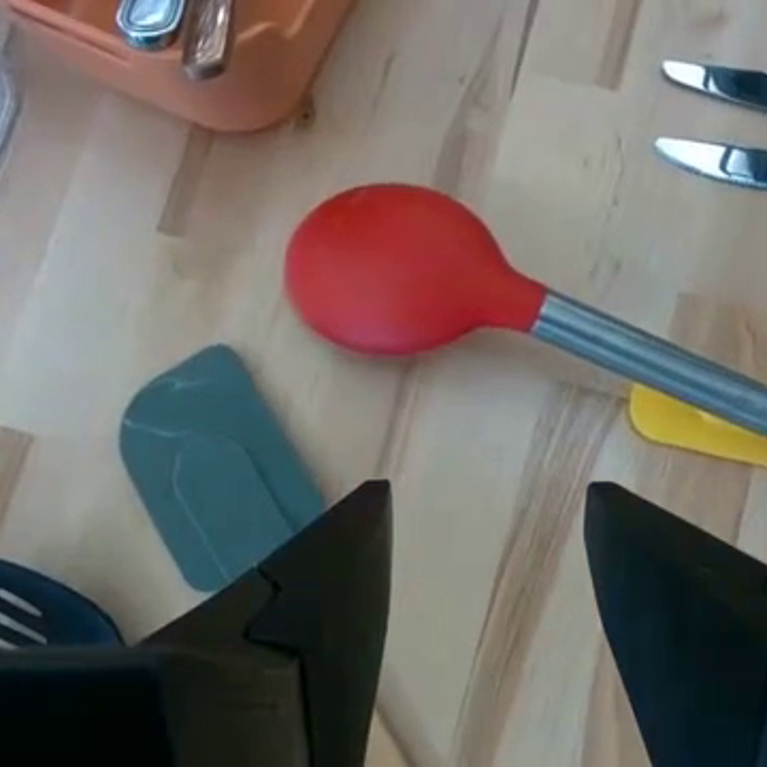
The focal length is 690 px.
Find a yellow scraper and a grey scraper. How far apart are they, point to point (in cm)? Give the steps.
Yellow scraper: pixel (699, 427), depth: about 26.9 cm
Grey scraper: pixel (220, 461), depth: about 27.2 cm
Gap across the image: about 18.9 cm
Depth gap = 27.2 - 26.9 = 0.3 cm
Distance = sqrt(gap across the image^2 + depth gap^2) = sqrt(18.9^2 + 0.3^2) = 18.9 cm
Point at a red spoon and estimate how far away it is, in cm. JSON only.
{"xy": [401, 269], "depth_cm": 25.1}
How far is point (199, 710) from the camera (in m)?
0.039
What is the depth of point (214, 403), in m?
0.277
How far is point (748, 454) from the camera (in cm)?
26.8
